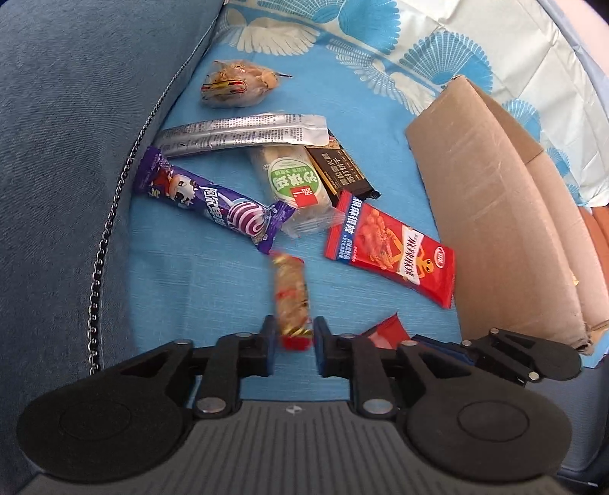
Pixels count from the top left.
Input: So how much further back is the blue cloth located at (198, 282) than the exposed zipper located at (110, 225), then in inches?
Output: 1.6 inches
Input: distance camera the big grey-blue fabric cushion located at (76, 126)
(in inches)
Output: 3.1 inches
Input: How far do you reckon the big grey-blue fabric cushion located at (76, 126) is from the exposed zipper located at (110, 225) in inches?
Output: 2.7 inches
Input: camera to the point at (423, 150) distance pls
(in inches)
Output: 13.1 inches
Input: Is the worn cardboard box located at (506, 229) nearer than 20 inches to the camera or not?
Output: Yes
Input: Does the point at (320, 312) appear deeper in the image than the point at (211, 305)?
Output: Yes
